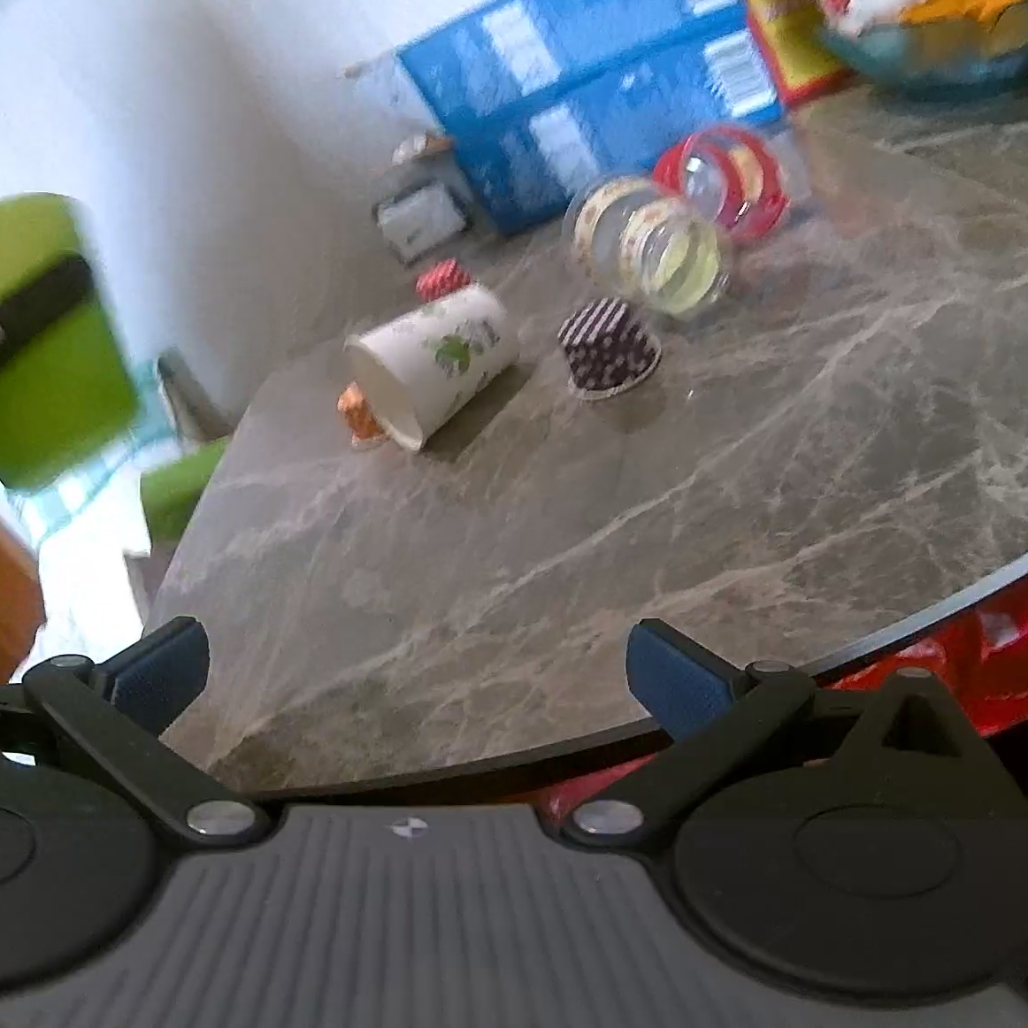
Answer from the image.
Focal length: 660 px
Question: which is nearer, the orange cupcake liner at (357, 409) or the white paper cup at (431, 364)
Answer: The white paper cup

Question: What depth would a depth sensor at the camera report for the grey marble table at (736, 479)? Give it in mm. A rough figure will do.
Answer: About 218 millimetres

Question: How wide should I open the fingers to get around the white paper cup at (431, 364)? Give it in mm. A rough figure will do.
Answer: About 60 millimetres

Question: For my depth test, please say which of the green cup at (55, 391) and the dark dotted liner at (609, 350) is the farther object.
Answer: The dark dotted liner

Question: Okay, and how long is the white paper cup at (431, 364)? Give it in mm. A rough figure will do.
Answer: About 91 millimetres

